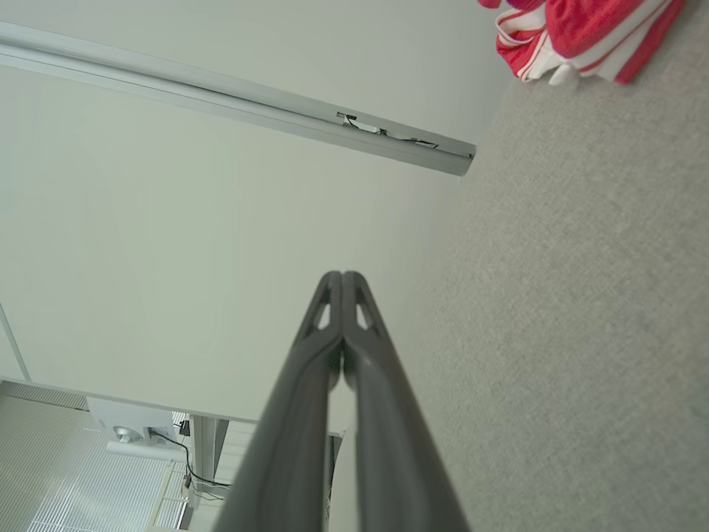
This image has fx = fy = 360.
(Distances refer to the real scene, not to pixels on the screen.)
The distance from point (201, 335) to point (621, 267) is 96.8 centimetres.
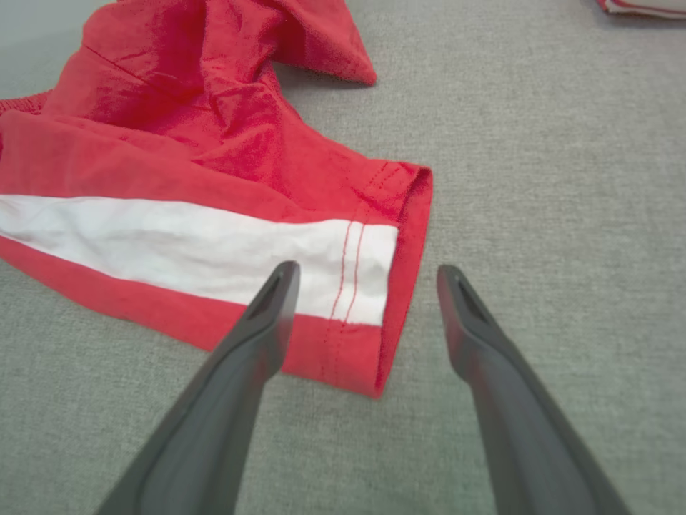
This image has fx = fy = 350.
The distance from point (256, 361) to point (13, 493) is 13.8 centimetres.
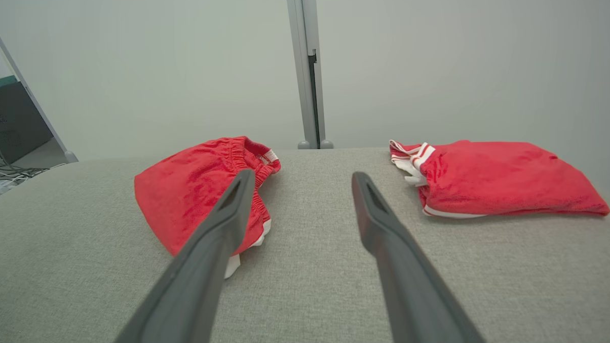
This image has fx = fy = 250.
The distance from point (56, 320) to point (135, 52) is 72.6 centimetres.
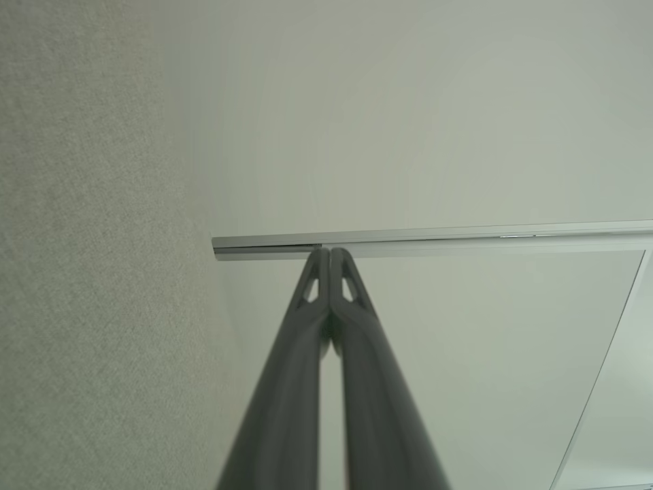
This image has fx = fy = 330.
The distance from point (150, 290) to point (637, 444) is 136.6 centimetres.
